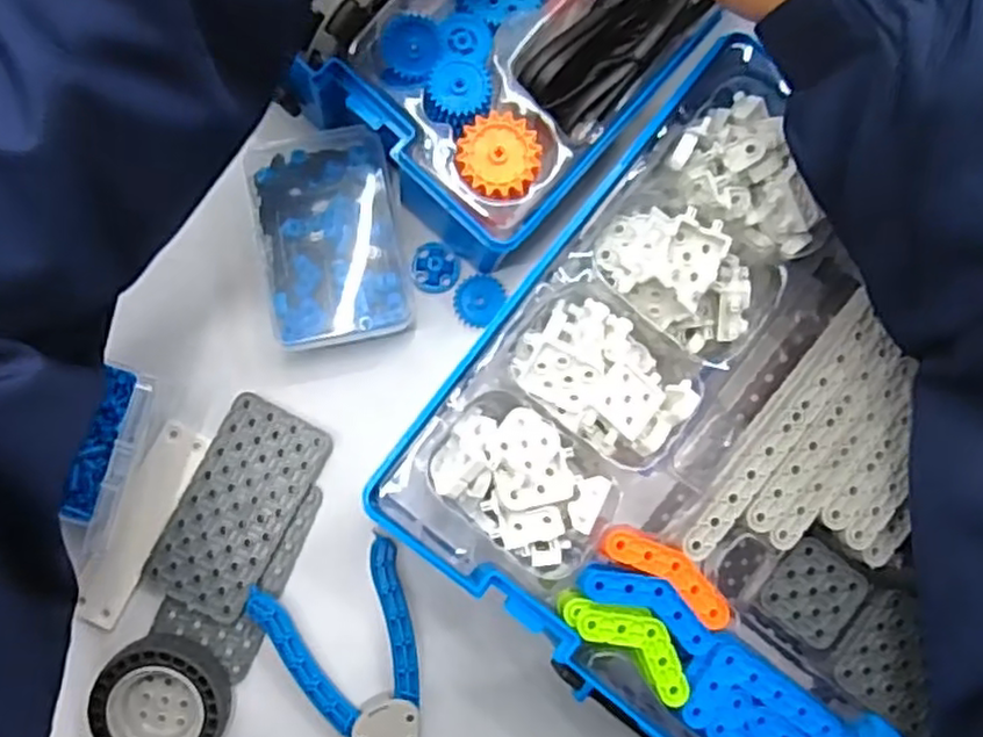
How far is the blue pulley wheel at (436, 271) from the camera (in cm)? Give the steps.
Edge pixels: (436, 241), (436, 294)
True span ≈ 2.6 cm
Span in the image = 294 - 241 = 53 px
Focal length ≈ 770 px
Depth = focal length * true span / span in the image = 770 * 2.6 / 53 = 37.8 cm
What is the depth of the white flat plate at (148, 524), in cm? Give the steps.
Edge pixels: (187, 427), (86, 623)
True span ≈ 10.5 cm
Span in the image = sqrt((187 - 86)^2 + (623 - 427)^2) = 220 px
Depth = focal length * true span / span in the image = 770 * 10.5 / 220 = 36.8 cm
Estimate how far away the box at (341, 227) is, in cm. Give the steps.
Edge pixels: (315, 132), (354, 342)
True span ≈ 10.2 cm
Span in the image = sqrt((354 - 315)^2 + (342 - 132)^2) = 214 px
Depth = focal length * true span / span in the image = 770 * 10.2 / 214 = 36.7 cm
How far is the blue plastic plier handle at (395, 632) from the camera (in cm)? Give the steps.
Edge pixels: (381, 535), (410, 703)
True span ≈ 8.2 cm
Span in the image = sqrt((410 - 381)^2 + (703 - 535)^2) = 170 px
Depth = focal length * true span / span in the image = 770 * 8.2 / 170 = 37.1 cm
